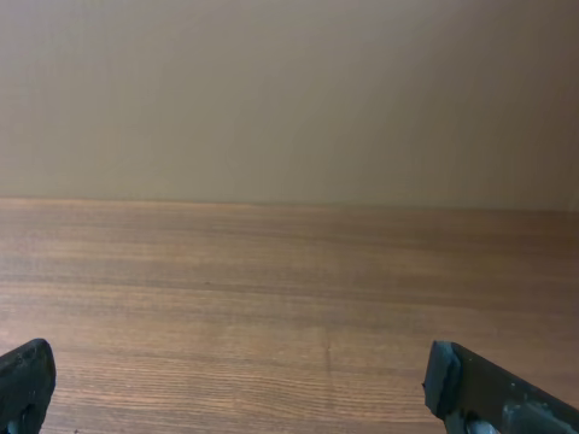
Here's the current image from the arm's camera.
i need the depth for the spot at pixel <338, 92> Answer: 22.3 in.
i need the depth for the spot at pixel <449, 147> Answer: 24.1 in.
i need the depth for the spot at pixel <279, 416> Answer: 11.4 in.
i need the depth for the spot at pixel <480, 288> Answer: 17.9 in.
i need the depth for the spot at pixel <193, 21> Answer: 20.1 in.
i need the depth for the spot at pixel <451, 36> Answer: 21.4 in.
